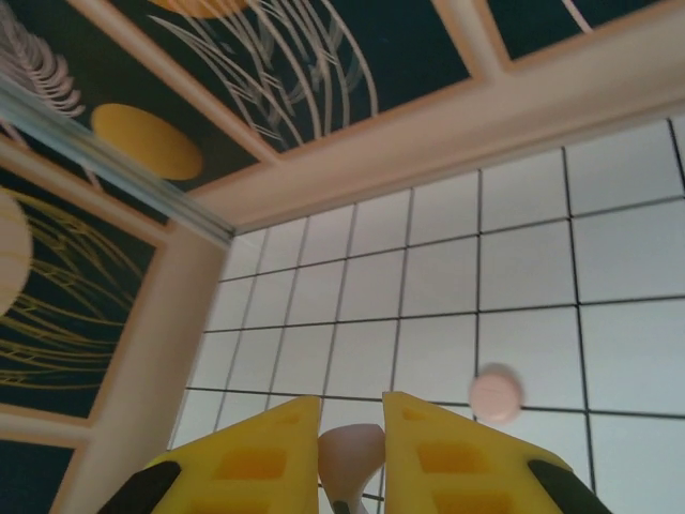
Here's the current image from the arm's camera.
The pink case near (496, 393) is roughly 4.7cm across.
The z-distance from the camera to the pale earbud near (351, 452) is 9.3cm.
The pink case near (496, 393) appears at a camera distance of 40.0cm.
